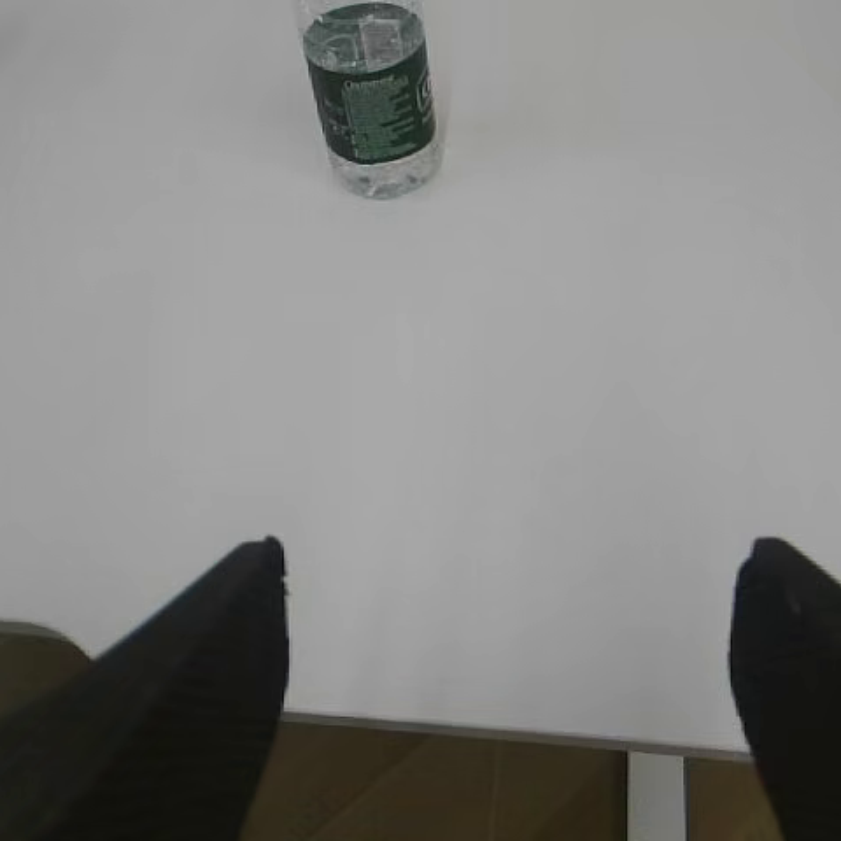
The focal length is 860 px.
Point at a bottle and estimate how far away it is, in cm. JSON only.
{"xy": [368, 106], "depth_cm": 41.4}
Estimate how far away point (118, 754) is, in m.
0.072
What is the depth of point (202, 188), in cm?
46.9
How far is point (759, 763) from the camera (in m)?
0.109
